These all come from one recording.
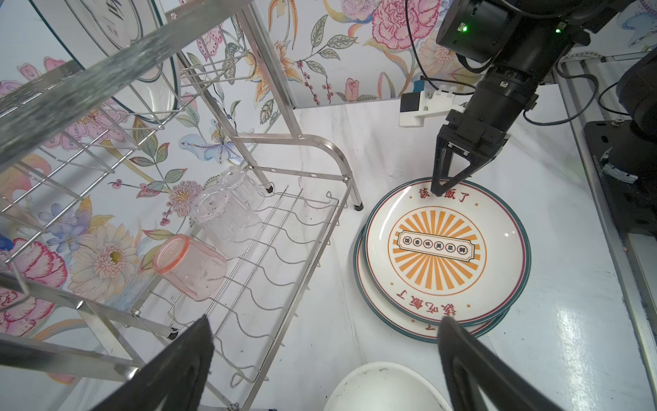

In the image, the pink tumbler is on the left.
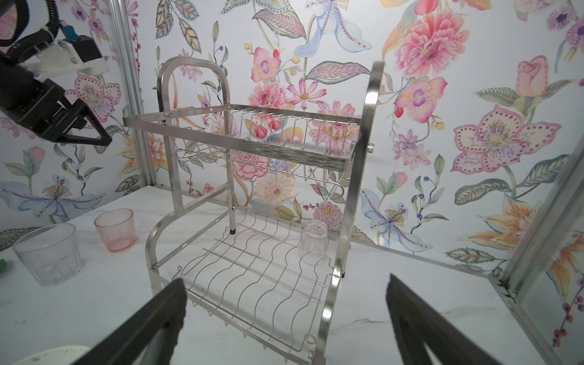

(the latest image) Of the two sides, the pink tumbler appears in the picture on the left.
